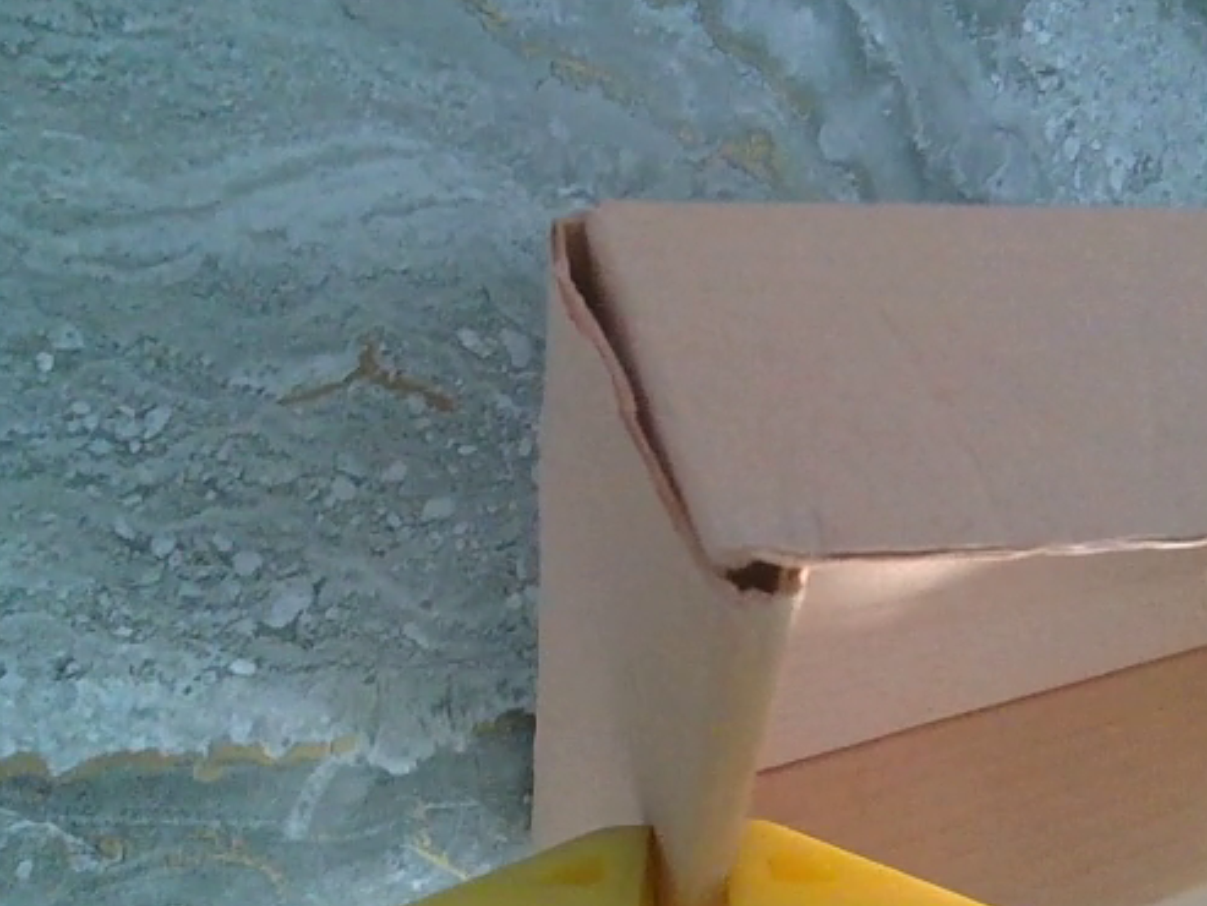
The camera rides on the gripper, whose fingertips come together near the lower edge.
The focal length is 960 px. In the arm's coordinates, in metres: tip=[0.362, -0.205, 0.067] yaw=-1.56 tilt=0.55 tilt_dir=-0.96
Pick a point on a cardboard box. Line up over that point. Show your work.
Cardboard box: pixel (875, 530)
Spot straight below the gripper: (515, 710)
Gap right in the picture ≈ -0.002 m
Gap up in the picture ≈ 0.039 m
Picture right, in the arm's axes = (cos(yaw), sin(yaw)) = (cos(-1.56), sin(-1.56)) = (0.011, -1.000)
Picture up, in the arm's axes = (-sin(yaw), cos(yaw)) = (1.000, 0.011)
Move = gap right · picture right + gap up · picture up = -0.002 · (0.011, -1.000) + 0.039 · (1.000, 0.011) = (0.039, 0.002) m
Target = tip + move = (0.362, -0.205) + (0.039, 0.002) = (0.401, -0.203) m
Distance to move = √(0.039² + 0.002²) = 0.039 m
Lined up already (within 0.02 m)? 0.039 ≥ 0.02, so no
